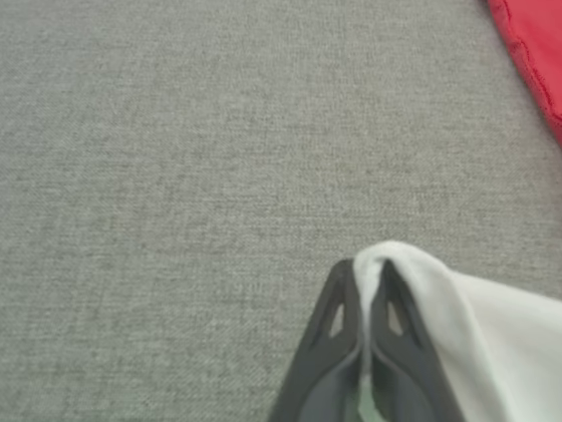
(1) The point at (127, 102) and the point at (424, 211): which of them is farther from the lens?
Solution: point at (127, 102)
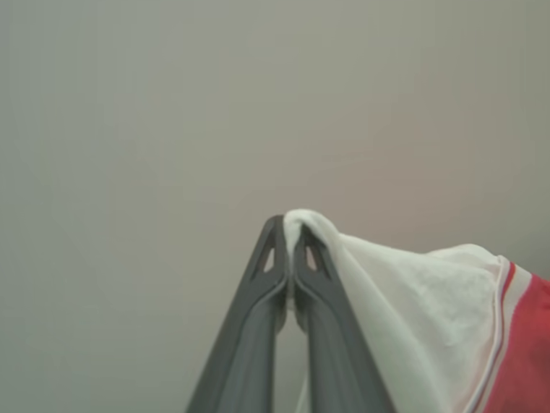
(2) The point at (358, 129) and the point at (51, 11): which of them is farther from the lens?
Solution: point at (358, 129)
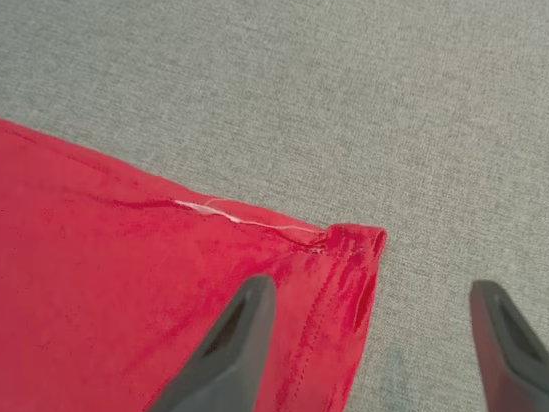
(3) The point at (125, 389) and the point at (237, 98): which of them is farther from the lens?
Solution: point at (237, 98)
